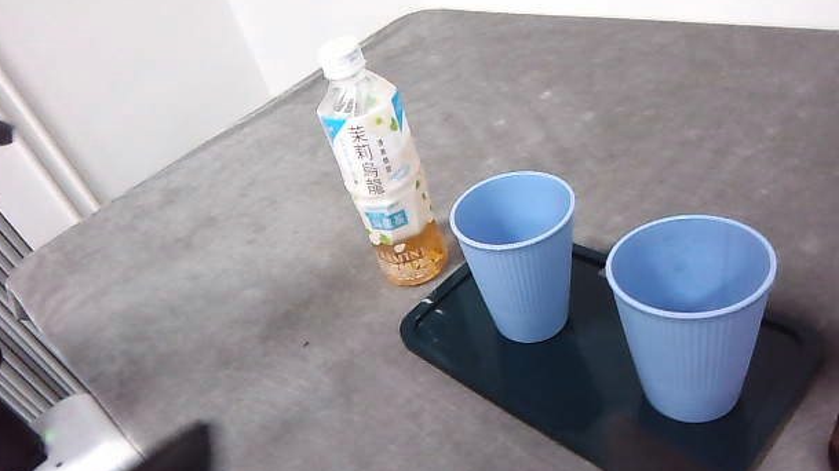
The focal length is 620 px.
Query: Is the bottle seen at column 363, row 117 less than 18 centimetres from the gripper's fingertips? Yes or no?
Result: No.
